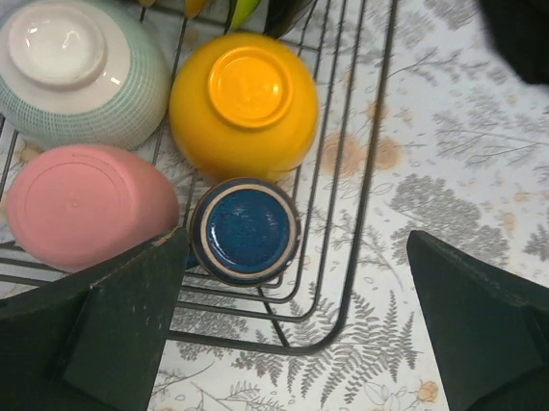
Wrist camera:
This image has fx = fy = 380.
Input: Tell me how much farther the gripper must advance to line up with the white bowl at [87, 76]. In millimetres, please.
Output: About 101 millimetres.
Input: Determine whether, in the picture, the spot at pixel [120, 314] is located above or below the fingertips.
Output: Below.
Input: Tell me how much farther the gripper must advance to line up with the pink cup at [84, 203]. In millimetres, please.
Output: About 16 millimetres.
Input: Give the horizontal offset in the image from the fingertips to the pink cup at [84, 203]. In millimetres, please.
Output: Left by 90 millimetres.
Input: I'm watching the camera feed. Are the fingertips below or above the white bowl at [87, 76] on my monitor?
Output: Below.
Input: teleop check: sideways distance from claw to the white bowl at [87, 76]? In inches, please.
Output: Left by 4.7 inches.
